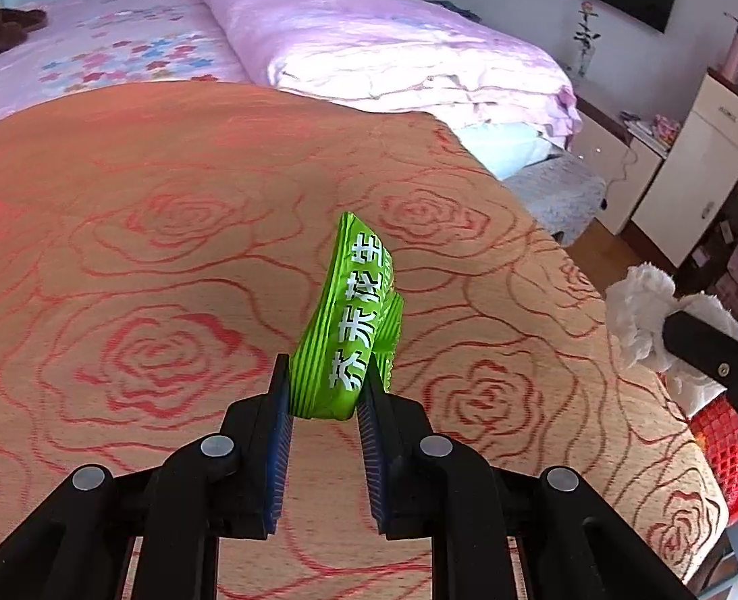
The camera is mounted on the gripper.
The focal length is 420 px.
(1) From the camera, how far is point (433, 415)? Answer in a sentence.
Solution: The distance from the camera to point (433, 415) is 18cm.
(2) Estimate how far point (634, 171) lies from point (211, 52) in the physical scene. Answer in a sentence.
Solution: The distance of point (211, 52) from point (634, 171) is about 148cm.
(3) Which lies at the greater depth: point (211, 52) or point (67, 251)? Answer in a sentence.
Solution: Comparing point (211, 52) with point (67, 251), the object at greater depth is point (211, 52).
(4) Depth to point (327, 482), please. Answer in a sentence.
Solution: The distance from the camera to point (327, 482) is 15cm.
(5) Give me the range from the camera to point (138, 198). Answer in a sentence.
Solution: Point (138, 198) has a depth from the camera of 22cm.
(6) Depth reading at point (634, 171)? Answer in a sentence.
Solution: The range from the camera to point (634, 171) is 130cm.
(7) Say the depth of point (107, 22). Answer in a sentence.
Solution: Measured from the camera, point (107, 22) is 92cm away.
